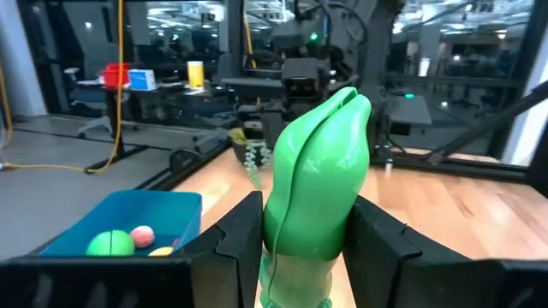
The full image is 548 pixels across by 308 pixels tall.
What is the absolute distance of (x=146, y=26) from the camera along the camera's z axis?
3.327 m

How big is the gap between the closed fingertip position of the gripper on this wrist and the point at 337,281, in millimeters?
265

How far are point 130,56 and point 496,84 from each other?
4.183 meters

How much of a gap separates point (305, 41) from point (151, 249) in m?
0.355

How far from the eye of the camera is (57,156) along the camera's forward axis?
9.072 ft

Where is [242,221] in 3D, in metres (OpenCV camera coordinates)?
(-0.010, 0.018, 0.078)

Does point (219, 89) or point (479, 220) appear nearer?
point (479, 220)

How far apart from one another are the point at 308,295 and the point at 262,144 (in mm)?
514

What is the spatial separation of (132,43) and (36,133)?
1662mm

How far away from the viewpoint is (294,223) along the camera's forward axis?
0.090 metres

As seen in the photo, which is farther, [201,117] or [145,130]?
[145,130]

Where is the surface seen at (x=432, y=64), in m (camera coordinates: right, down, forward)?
(1.656, -0.977, 2.913)

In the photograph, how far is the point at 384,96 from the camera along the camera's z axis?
64.3 cm

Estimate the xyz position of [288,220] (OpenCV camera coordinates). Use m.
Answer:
(0.004, 0.021, 0.090)

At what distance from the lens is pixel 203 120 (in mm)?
3508

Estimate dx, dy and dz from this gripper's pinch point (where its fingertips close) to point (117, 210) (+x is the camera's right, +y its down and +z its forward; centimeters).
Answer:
(-22.4, 5.3, 26.2)

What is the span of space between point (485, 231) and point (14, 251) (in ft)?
6.981

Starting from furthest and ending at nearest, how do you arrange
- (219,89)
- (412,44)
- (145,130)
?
(145,130)
(412,44)
(219,89)

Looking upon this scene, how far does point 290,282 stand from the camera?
0.101m

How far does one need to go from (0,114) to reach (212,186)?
4.332m

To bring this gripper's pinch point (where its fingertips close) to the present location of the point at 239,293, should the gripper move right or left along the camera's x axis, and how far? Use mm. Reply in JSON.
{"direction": "left", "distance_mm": 19}

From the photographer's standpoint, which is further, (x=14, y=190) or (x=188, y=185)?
(x=14, y=190)

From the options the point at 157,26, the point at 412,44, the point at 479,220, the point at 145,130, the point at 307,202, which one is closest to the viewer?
the point at 307,202

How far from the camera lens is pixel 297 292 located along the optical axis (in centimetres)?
10.4

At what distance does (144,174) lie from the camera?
8.105 ft

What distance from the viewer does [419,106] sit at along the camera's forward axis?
1089 mm

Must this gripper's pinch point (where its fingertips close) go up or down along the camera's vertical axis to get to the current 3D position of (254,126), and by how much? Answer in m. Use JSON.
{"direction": "up", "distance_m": 0.065}
